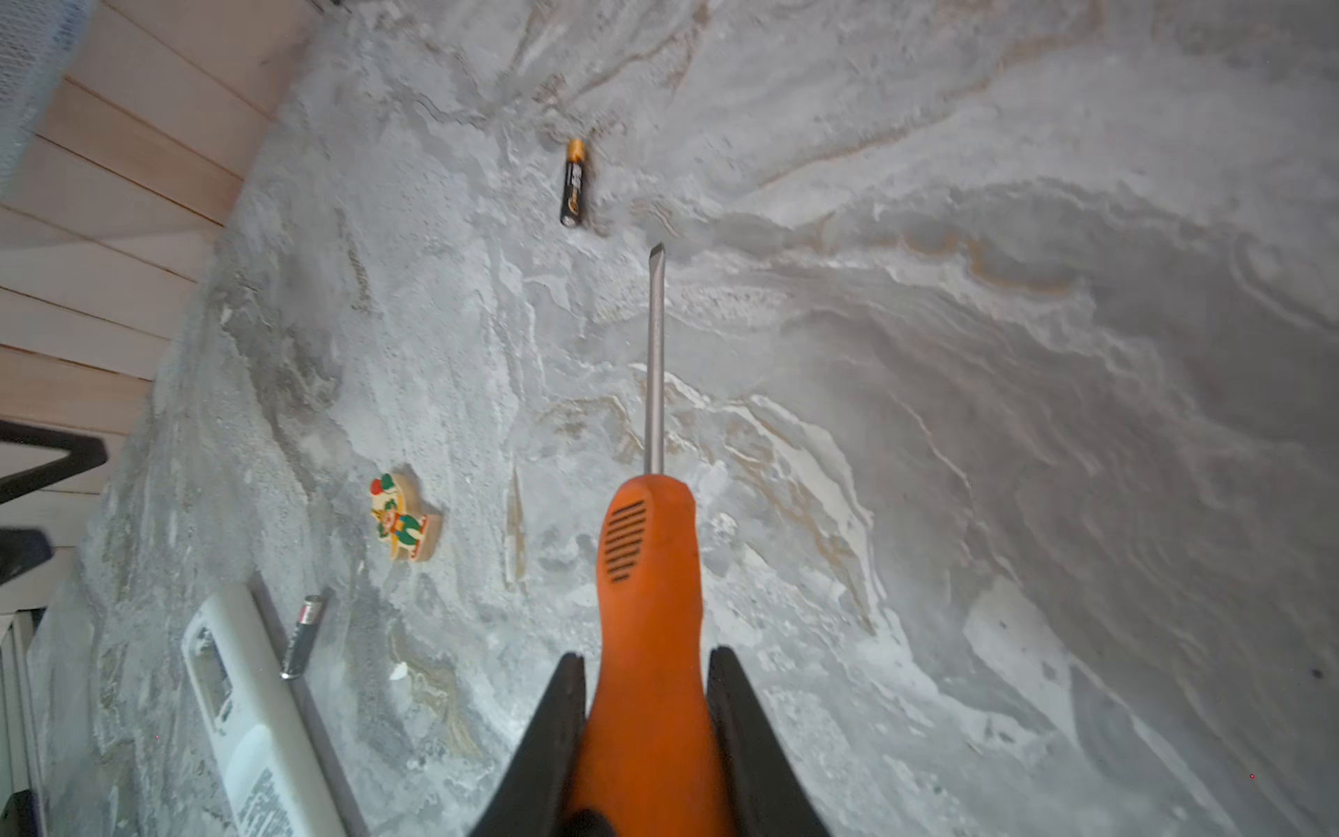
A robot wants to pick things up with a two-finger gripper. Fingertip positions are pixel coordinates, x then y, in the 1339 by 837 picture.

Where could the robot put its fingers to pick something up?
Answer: [[383, 560], [428, 475]]

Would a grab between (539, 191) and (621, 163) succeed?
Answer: Yes

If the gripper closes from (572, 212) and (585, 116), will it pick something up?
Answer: No

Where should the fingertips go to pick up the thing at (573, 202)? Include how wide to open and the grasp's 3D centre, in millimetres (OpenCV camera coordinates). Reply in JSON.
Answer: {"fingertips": [[555, 186], [601, 170]], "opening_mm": 30, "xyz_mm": [-32, -115, 247]}

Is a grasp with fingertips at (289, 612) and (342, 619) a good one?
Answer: Yes

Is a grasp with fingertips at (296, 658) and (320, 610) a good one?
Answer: No

